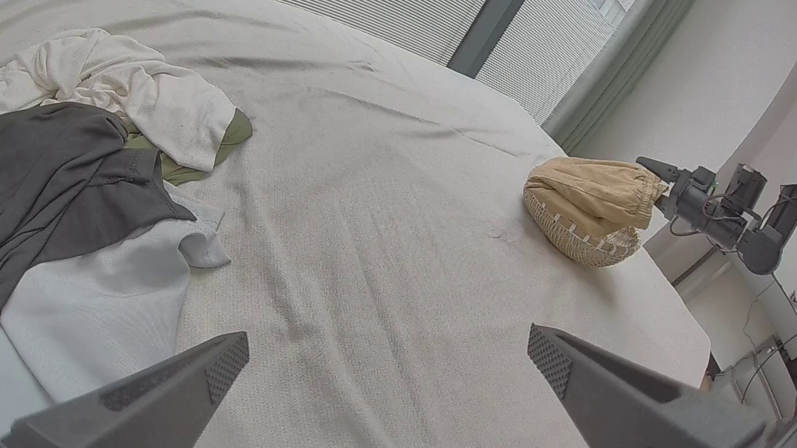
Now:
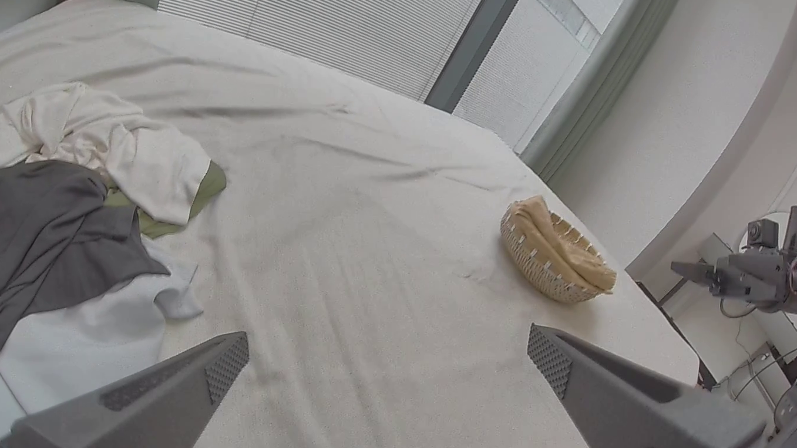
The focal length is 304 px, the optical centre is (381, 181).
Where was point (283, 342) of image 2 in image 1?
[316, 295]
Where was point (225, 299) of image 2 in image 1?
[254, 248]
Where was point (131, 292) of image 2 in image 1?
[153, 237]
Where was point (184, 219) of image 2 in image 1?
[209, 166]
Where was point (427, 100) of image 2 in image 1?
[449, 64]
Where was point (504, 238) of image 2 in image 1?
[528, 203]
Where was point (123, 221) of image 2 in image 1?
[144, 163]
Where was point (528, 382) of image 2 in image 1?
hidden
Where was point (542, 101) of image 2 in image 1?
[566, 72]
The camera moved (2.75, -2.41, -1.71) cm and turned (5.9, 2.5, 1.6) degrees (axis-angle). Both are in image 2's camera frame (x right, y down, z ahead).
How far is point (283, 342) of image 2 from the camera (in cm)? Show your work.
Same point in image 1: (316, 295)
Lens distortion: too large to triangulate
Depth by eye ≈ 26.6 cm
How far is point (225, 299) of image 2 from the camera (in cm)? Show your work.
Same point in image 1: (254, 248)
Lens distortion: too large to triangulate
Depth by eye ≈ 27.1 cm
